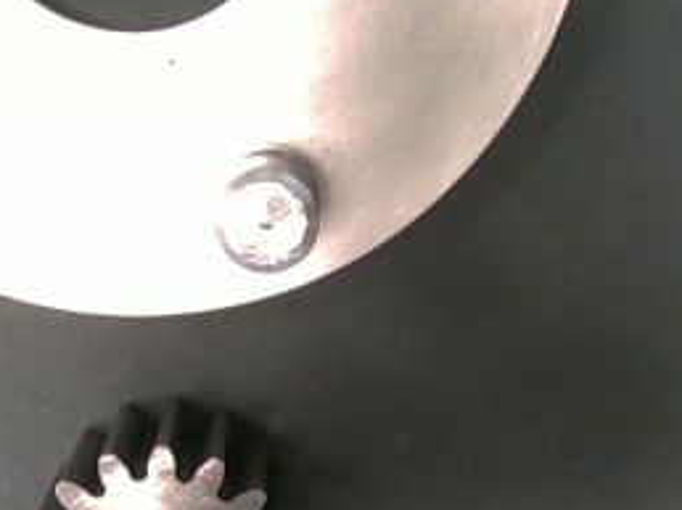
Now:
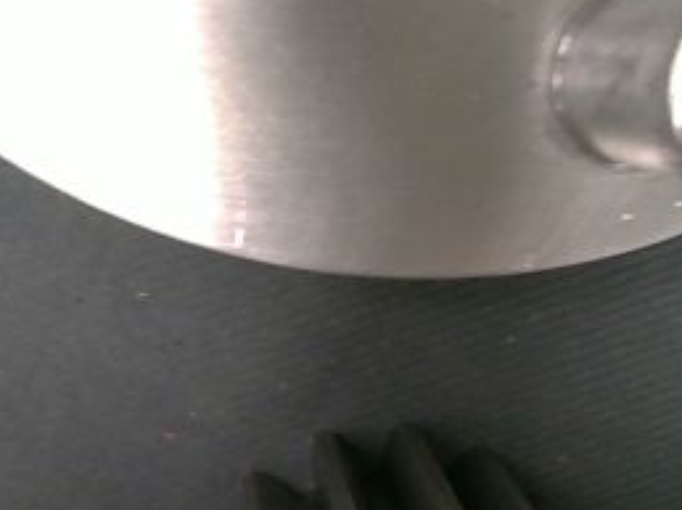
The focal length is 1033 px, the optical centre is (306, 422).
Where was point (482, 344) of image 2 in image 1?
[219, 348]
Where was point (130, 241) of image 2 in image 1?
[11, 302]
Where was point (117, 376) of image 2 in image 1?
[12, 376]
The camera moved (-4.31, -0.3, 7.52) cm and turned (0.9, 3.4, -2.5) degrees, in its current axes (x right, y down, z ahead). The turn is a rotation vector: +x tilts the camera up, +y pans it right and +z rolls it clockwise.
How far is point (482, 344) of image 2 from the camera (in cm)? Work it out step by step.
In image 1: (219, 348)
Lens distortion: small
Corrected for the turn = (219, 348) rotated by (-0.9, -3.4, 2.5) degrees = (160, 359)
Disparity in x = 160 - 482 = -322 px
Pixels from centre = 160 - 306 = -146 px
Depth = (focal length * move right - pixels from centre * move ahead) / disparity = (1033 * (-4.31) - (-146) * 7.52) / (-322) = (-4452.23 - (-1097.92)) / (-322) = -3354.31 / (-322) = 10.4 cm
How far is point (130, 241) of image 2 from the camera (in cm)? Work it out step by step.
In image 1: (11, 302)
Lens distortion: small
Corrected for the turn = (11, 302) rotated by (-0.9, -3.4, 2.5) degrees = (-51, 302)
Disparity in x = -51 - 130 = -181 px
Pixels from centre = -51 - 306 = -357 px
Depth = (focal length * move right - pixels from centre * move ahead) / disparity = (1033 * (-4.31) - (-357) * 7.52) / (-181) = (-4452.23 - (-2684.64)) / (-181) = -1767.59 / (-181) = 9.8 cm
